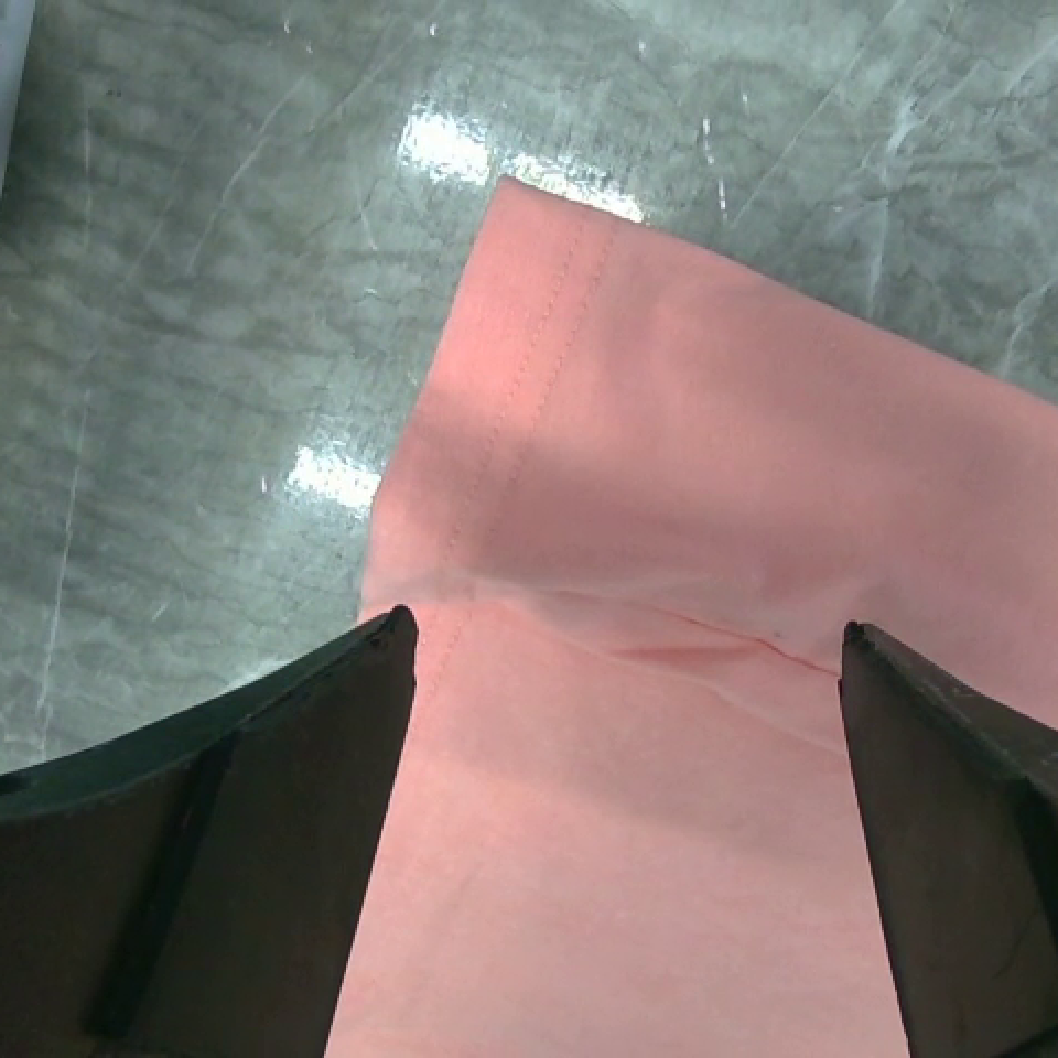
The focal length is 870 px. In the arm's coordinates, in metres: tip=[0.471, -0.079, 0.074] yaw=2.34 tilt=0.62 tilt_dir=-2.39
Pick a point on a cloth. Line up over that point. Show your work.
Cloth: at (671, 468)
Going straight down, the gripper lands at: (634, 547)
Gap right in the image ≈ 0.009 m
Gap up in the image ≈ 0.019 m
Image right, in the arm's axes = (cos(yaw), sin(yaw)) = (cos(2.34), sin(2.34)) = (-0.696, 0.718)
Image up, in the arm's axes = (-sin(yaw), cos(yaw)) = (-0.718, -0.696)
Move = gap right * image right + gap up * image up = 0.009 * (-0.696, 0.718) + 0.019 * (-0.718, -0.696) = (-0.020, -0.007) m
New position = tip + move = (0.471, -0.079) + (-0.020, -0.007) = (0.451, -0.086) m
Distance to move = sqrt((-0.020)^2 + (-0.007)^2) = 0.021 m
Lined up before moving (within 0.02 m)? 0.021 >= 0.02, so no
